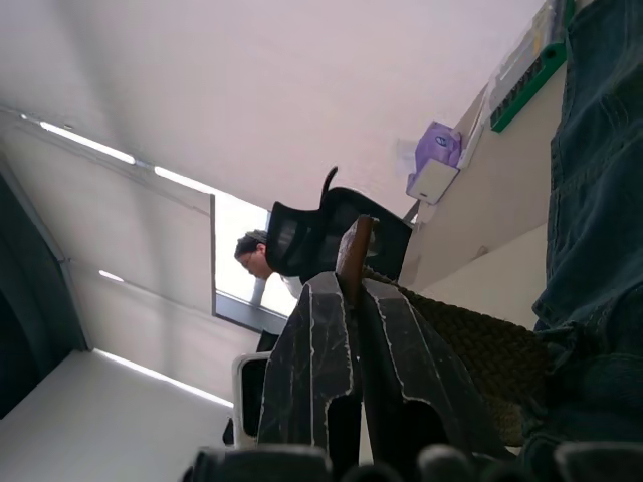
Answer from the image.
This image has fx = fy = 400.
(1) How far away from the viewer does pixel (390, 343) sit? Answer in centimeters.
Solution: The depth is 6.8 centimeters.
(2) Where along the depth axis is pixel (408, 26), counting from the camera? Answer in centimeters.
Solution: 85.9 centimeters or so.
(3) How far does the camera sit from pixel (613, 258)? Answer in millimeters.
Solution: That's 237 millimeters.
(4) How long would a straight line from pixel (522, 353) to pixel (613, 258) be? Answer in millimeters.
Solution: Around 132 millimeters, point to point.
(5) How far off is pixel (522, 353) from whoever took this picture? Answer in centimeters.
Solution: Depth: 15.5 centimeters.
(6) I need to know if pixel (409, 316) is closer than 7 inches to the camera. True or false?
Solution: True.
